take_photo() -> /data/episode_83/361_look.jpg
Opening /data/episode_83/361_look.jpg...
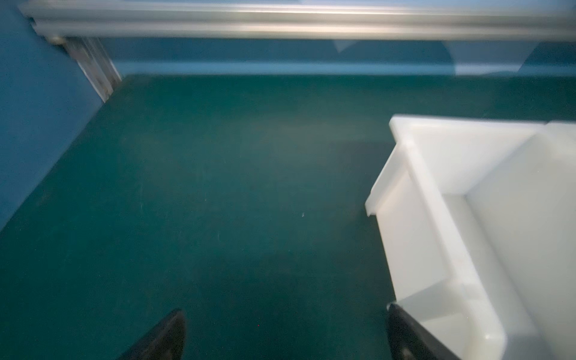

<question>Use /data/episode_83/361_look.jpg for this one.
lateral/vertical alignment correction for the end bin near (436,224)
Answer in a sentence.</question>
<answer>In the plane at right angles to the fingers, the tool must move to align with the end bin near (436,224) by 7.7 cm right and 2.8 cm up.</answer>
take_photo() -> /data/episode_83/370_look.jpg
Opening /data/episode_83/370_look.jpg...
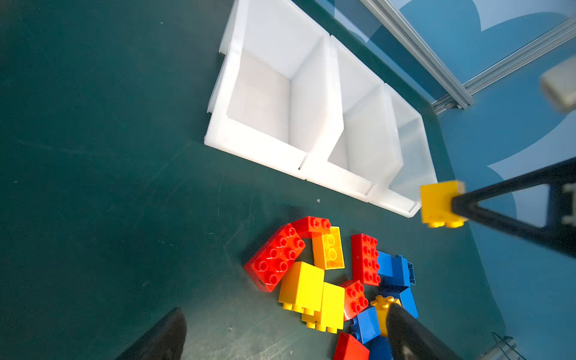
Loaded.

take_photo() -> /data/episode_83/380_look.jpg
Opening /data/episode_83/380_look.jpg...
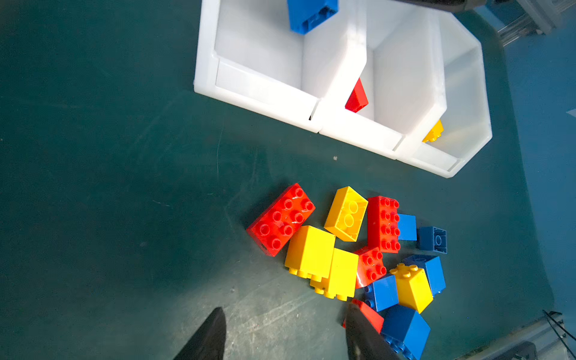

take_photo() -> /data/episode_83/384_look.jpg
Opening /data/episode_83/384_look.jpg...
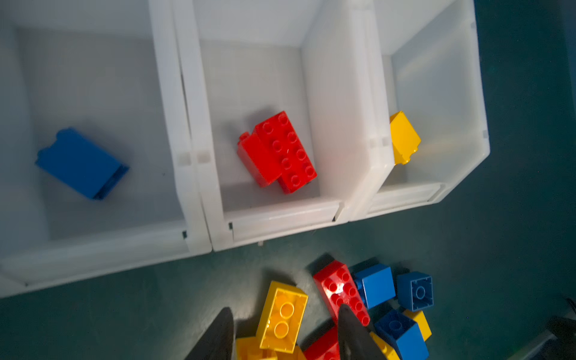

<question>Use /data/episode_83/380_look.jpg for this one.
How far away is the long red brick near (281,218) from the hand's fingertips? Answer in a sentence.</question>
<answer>The distance from the fingertips to the long red brick near (281,218) is 9.1 cm.</answer>
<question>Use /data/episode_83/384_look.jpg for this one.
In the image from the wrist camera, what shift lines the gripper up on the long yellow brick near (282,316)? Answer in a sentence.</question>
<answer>Getting the TCP in line with the long yellow brick near (282,316) takes 0.1 cm left and 8.4 cm down.</answer>
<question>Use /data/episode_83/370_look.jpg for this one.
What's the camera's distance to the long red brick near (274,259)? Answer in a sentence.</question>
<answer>Relative to the camera, the long red brick near (274,259) sits at a depth of 19.8 cm.</answer>
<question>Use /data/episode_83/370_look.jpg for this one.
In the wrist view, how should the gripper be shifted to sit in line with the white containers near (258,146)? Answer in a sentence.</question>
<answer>To line the gripper up with the white containers near (258,146), it should move 2.4 cm left and 3.4 cm up.</answer>
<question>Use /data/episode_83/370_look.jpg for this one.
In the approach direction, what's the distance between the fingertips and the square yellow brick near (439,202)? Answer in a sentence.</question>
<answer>Depth-wise, along the approach, the square yellow brick near (439,202) lies in front of the fingers by 11.1 cm.</answer>
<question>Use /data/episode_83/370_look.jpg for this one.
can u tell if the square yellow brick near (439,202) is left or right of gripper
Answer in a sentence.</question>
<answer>With the gripper as reference, the square yellow brick near (439,202) sits to the right.</answer>
